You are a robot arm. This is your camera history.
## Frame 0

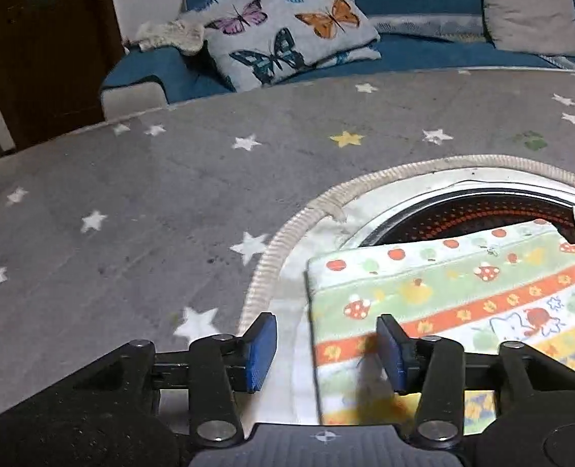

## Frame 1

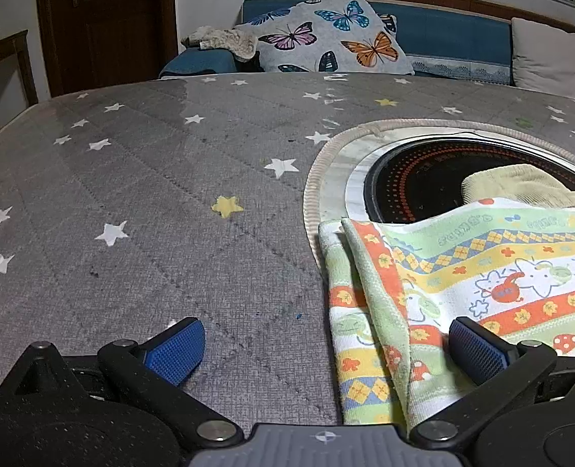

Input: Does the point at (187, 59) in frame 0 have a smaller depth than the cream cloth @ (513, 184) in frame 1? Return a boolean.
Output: False
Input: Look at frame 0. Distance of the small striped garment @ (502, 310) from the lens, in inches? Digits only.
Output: 6.6
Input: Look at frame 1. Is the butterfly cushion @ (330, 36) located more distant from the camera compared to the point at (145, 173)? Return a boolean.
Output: True
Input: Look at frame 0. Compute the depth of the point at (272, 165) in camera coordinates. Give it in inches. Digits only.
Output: 11.0
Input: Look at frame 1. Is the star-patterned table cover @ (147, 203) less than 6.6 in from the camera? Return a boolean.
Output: False
